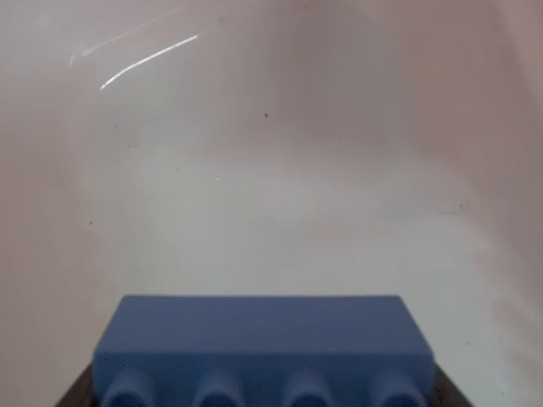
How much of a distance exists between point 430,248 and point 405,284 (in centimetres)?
1.5

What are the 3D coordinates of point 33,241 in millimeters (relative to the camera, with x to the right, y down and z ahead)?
(-83, 12, 149)

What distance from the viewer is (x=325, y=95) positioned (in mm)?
151

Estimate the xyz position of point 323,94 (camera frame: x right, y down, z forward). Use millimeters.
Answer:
(18, -38, 152)

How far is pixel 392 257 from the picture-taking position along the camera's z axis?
0.155m

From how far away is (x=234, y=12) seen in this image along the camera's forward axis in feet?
0.488

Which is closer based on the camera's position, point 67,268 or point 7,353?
point 7,353

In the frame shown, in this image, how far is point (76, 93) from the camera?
159 mm

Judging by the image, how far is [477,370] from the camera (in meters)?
0.154

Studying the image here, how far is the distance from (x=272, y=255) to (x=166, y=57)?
0.081 m

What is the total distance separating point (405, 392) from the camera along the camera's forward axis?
7.6 centimetres

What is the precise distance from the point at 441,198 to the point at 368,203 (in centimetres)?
2.4

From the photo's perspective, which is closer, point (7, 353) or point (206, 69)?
point (7, 353)

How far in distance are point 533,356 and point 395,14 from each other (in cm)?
11.5

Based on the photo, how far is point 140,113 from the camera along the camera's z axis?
0.164m

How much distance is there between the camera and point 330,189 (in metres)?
0.156

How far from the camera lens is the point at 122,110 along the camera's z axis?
165 millimetres

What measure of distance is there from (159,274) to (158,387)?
3.83 inches

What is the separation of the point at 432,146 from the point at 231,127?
7.2 centimetres

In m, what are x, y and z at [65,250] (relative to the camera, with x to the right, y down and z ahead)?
(-0.078, 0.016, 0.161)
